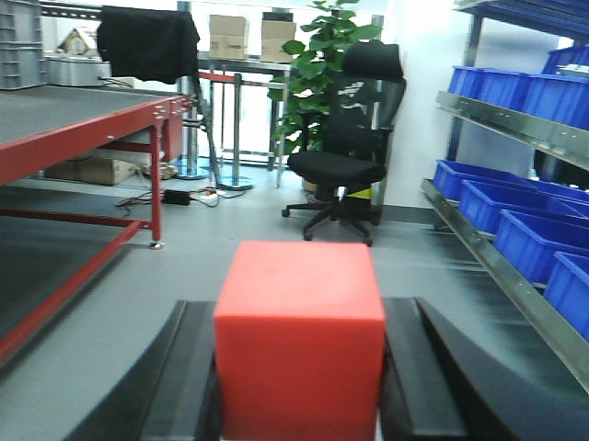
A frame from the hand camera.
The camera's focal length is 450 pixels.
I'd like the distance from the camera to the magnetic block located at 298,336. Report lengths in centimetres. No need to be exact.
About 9 centimetres.
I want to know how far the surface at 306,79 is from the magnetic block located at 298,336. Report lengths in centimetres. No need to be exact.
About 336 centimetres.
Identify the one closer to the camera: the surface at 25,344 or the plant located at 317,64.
The surface at 25,344.
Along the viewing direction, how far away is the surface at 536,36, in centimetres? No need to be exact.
About 267 centimetres.
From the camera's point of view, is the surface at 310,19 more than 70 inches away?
Yep.
